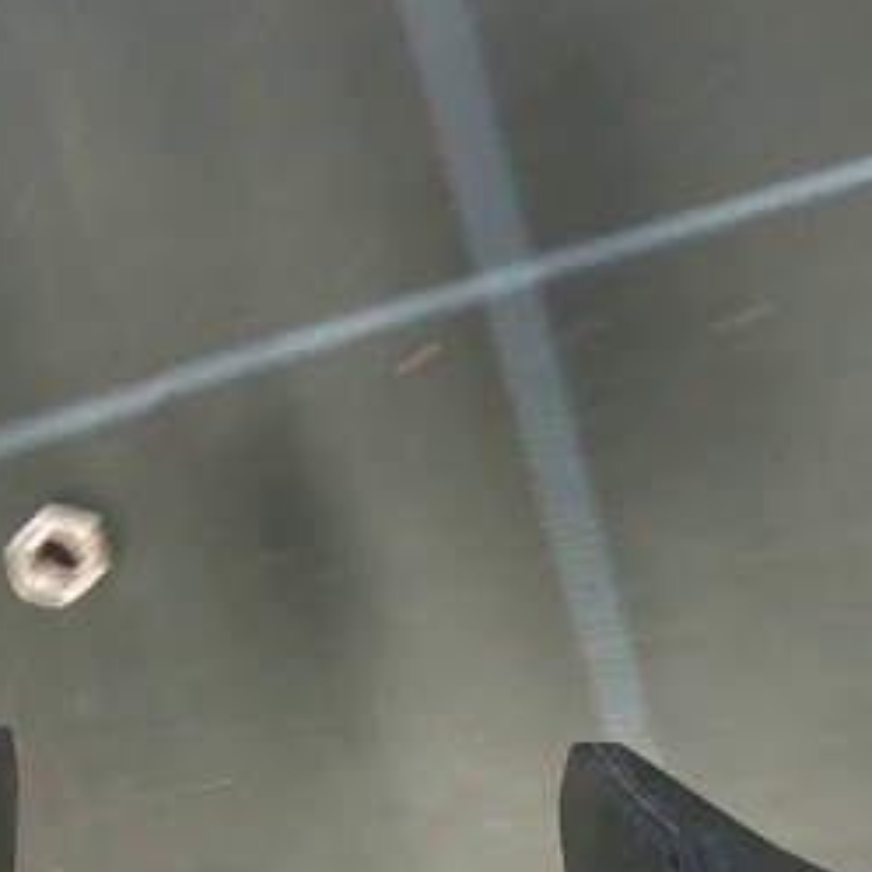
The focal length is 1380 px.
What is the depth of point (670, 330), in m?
0.201
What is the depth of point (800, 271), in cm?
19.8
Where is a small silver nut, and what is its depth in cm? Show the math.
Position in the image: (54, 558)
Edges: (18, 596), (97, 516)
Apparent size = √((97 − 18)² + (596 − 516)²) = 112 px
Physical size ≈ 1.8 cm
Distance = focal length × physical size / apparent size = 1380 × 1.8 / 112 = 22.2 cm
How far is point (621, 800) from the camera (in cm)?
12.4
